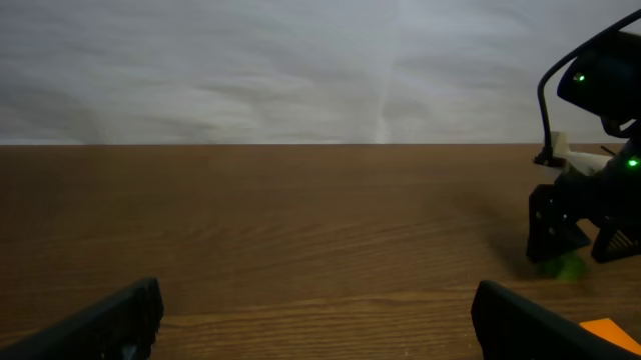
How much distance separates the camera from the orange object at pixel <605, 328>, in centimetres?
30.6

